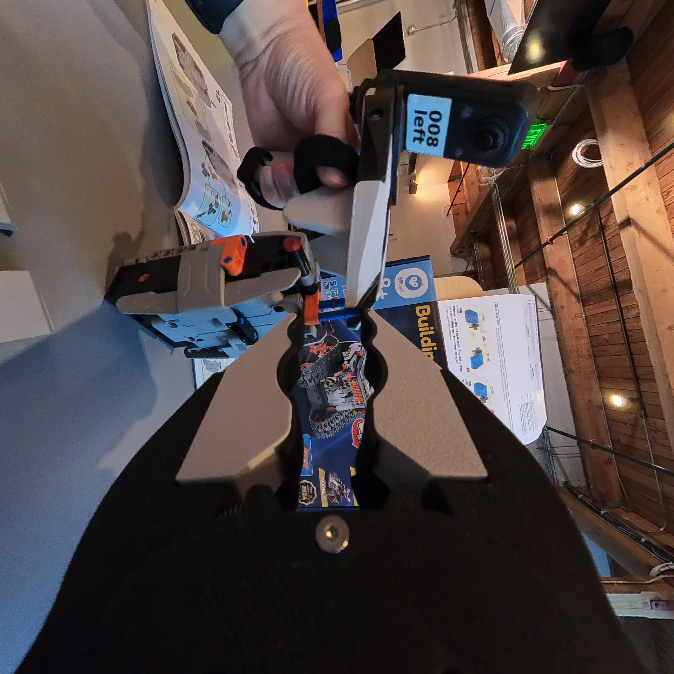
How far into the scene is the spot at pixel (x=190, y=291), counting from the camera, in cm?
14.0 cm.
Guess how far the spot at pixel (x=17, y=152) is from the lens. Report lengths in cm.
12.2 cm.
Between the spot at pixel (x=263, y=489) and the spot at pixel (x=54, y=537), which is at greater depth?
The spot at pixel (x=54, y=537).
